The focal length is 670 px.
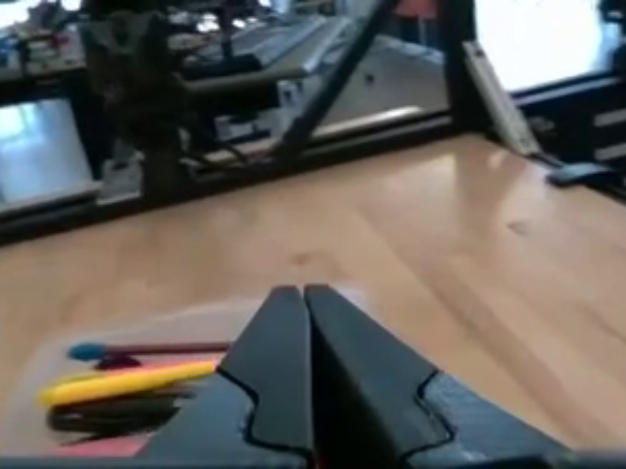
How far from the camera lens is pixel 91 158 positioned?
1137mm

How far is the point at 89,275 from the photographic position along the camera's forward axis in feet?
2.00

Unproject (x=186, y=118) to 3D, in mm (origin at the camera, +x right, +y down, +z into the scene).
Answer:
(-144, -131, 742)

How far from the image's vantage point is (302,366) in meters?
0.08

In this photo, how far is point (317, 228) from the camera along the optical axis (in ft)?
2.04

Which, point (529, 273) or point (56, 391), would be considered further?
point (529, 273)

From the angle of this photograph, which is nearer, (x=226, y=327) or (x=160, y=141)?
(x=226, y=327)

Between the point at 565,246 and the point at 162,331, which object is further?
the point at 565,246

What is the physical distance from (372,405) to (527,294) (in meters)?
0.41

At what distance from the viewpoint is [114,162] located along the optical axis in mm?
873

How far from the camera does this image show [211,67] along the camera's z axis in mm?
1041

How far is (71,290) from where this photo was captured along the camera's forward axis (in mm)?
586

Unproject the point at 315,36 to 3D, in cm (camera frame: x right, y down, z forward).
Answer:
(0.1, -38.2, 127.5)

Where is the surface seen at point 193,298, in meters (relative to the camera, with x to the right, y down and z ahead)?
(-0.098, 0.051, 0.536)

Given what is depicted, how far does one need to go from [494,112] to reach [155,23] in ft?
1.25

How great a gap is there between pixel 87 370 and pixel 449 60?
0.55 m

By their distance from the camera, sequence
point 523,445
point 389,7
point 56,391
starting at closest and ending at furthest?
point 523,445, point 56,391, point 389,7

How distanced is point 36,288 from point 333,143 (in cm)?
37.2

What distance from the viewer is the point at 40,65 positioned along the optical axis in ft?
3.87

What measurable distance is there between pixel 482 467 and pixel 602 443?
31.7 cm

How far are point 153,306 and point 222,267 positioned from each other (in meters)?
0.07

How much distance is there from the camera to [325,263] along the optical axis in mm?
553

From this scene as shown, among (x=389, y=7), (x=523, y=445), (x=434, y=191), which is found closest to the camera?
(x=523, y=445)
